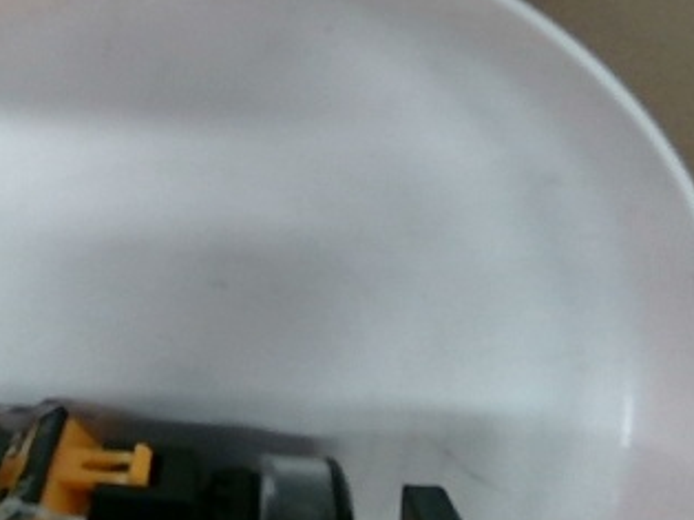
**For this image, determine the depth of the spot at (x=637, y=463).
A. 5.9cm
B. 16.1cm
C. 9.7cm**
B

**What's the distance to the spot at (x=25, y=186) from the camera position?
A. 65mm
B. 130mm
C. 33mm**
B

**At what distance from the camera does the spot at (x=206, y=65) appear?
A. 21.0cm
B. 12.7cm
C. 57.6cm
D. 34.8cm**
B

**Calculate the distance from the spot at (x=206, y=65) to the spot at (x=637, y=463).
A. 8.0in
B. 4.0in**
B

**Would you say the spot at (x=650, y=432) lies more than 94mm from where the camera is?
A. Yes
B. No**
A

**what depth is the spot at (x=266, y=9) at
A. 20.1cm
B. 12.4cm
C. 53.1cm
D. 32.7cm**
B

